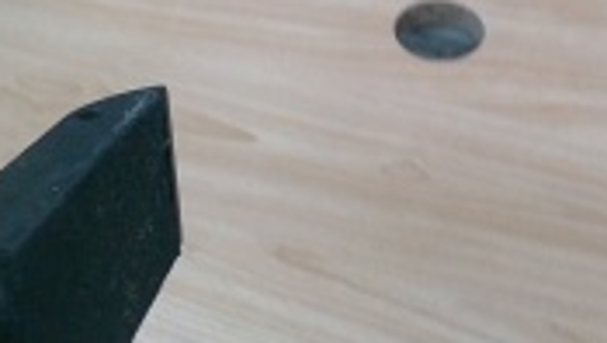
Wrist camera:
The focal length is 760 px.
In this photo, does the spot at pixel (508,129) lie less than 60 centimetres from the point the shot was taken from? (Y/N)
Answer:
Y
In this photo, does the spot at pixel (130,36) lie less than 63 centimetres from the point the shot was taken from? (Y/N)
Answer:
Y
In this photo, does the spot at pixel (587,161) lie less than 20 centimetres from the point the shot was taken from? (Y/N)
Answer:
N
